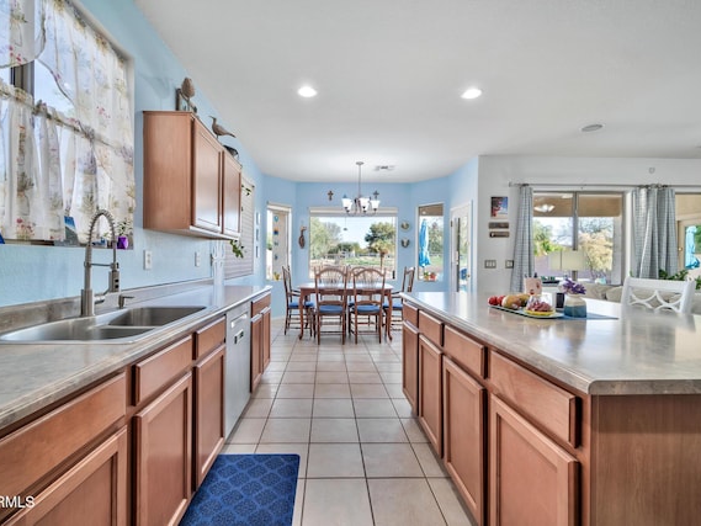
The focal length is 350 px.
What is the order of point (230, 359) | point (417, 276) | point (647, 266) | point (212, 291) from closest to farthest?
1. point (230, 359)
2. point (212, 291)
3. point (647, 266)
4. point (417, 276)

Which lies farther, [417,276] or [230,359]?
[417,276]

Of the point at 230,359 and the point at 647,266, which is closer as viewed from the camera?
the point at 230,359

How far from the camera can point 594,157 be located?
5.13 m

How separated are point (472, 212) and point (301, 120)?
9.59 ft

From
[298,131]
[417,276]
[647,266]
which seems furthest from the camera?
[417,276]

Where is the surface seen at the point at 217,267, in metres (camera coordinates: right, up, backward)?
(-1.38, -0.05, -3.56)

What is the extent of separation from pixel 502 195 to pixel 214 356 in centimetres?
468

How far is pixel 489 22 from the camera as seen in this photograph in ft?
7.22

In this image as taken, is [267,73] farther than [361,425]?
Yes

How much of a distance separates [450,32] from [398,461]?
2.66 m

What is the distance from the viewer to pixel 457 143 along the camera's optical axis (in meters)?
4.51

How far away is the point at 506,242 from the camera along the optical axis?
203 inches

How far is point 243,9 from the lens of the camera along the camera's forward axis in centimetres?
204

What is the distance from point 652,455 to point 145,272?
2337mm

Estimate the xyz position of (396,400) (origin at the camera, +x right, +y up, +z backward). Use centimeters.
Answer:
(36, -109, -277)

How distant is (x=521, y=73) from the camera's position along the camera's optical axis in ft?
9.22

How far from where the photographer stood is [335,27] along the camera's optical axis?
223 cm

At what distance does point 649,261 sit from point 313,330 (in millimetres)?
4902

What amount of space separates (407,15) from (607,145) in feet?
12.8

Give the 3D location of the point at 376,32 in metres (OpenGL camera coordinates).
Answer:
(0.17, 1.51, -2.28)

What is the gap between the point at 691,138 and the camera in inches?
171

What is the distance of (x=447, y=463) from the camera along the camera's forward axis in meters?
1.67
